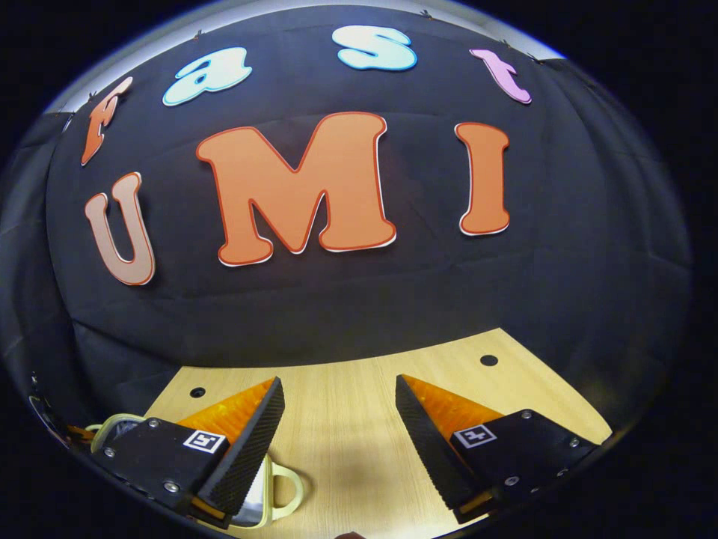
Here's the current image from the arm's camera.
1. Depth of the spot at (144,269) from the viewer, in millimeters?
369
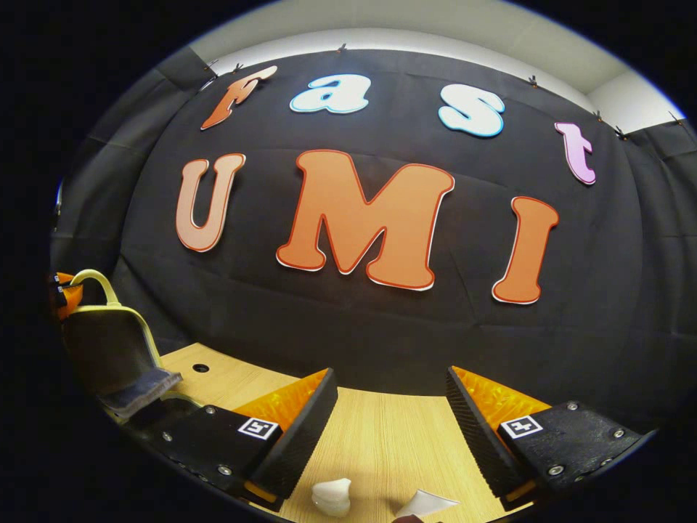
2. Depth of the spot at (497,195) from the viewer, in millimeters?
414
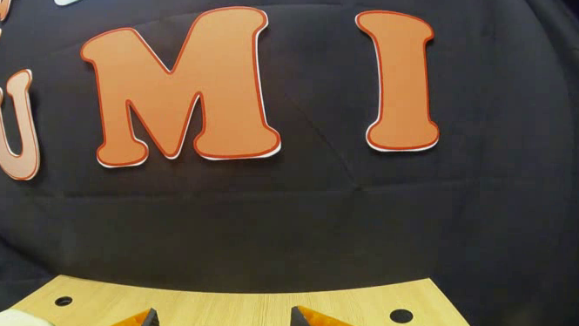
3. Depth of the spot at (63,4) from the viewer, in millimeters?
366
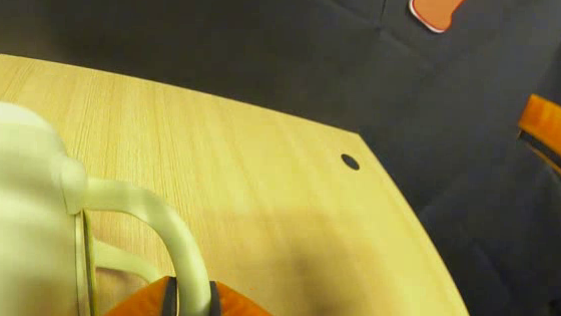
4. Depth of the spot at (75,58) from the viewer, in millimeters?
439
